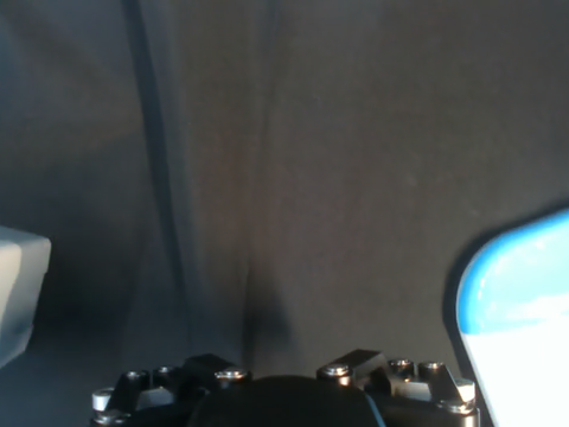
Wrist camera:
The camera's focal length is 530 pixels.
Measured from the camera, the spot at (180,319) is 0.309 meters away.
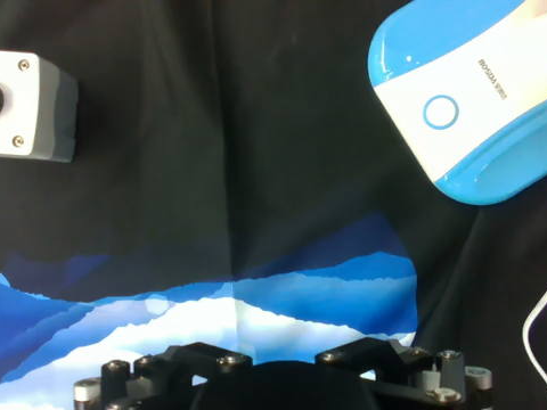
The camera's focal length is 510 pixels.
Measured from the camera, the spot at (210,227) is 0.418 meters away.
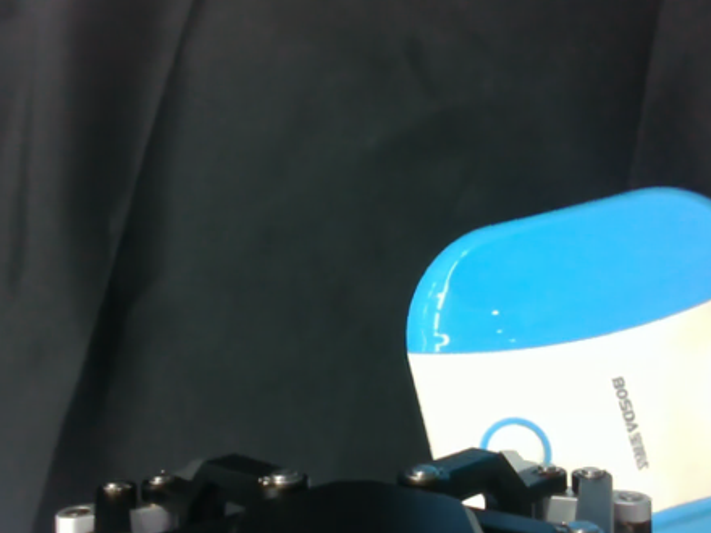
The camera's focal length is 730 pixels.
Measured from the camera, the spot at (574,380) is 0.279 meters away.
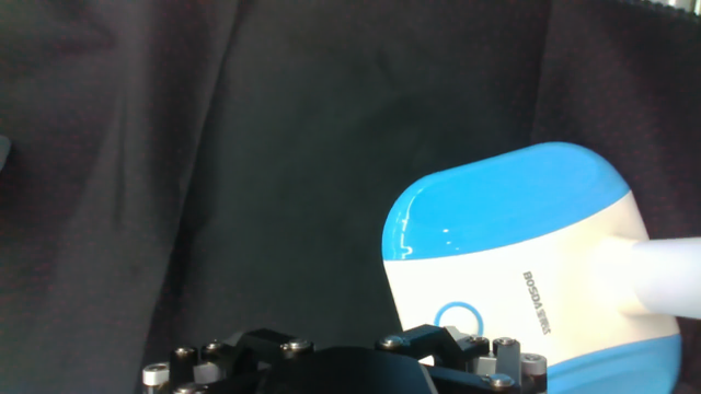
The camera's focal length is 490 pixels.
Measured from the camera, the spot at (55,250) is 0.295 meters away.
